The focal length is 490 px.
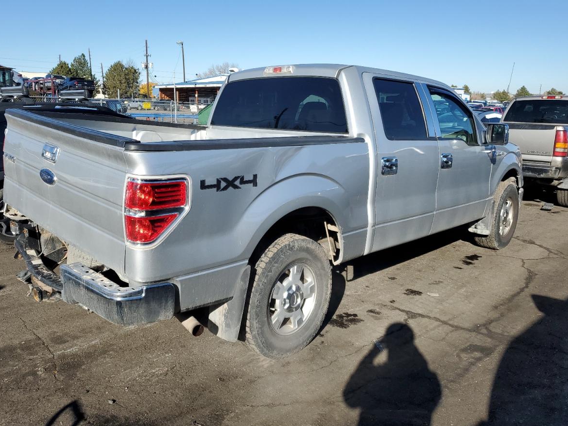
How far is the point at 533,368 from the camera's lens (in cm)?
363

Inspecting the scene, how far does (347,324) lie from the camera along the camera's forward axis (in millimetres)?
4220

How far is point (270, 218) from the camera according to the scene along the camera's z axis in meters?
3.16

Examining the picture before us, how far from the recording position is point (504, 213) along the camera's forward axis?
6396mm

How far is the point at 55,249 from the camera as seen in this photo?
12.2 ft

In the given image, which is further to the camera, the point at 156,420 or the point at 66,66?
the point at 66,66

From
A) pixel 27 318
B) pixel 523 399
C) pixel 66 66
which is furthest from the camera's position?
pixel 66 66

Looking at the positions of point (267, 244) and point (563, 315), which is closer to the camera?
point (267, 244)

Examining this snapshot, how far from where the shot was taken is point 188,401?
3066 millimetres

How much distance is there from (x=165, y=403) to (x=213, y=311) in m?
0.62

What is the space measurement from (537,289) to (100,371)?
4325 mm

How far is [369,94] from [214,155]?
1.83 m

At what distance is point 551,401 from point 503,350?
0.67 meters

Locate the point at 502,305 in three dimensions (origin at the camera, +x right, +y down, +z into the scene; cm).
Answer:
(209, 89, 477)

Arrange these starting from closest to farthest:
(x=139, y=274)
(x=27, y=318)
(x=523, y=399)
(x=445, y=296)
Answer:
(x=139, y=274) → (x=523, y=399) → (x=27, y=318) → (x=445, y=296)

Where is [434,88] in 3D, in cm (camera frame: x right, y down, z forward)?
(151, -125, 499)

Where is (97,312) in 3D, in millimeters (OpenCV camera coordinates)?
(-1032, 552, 2729)

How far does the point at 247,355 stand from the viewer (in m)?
3.67

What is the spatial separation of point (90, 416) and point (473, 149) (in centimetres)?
437

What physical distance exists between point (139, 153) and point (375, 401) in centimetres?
209

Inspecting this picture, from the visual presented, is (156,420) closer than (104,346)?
Yes

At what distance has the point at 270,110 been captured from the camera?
4.56 metres

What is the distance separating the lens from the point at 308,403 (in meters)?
3.11
